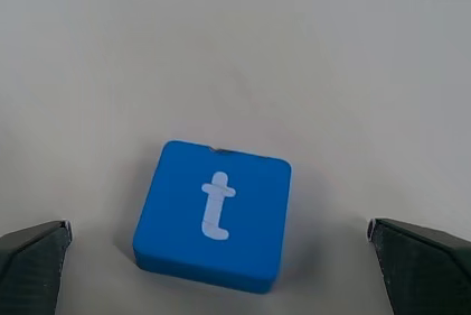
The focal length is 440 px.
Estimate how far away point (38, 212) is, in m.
0.108
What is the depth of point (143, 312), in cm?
9.8
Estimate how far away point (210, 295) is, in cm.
10.0
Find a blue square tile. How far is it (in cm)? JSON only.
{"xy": [210, 227], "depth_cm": 9.5}
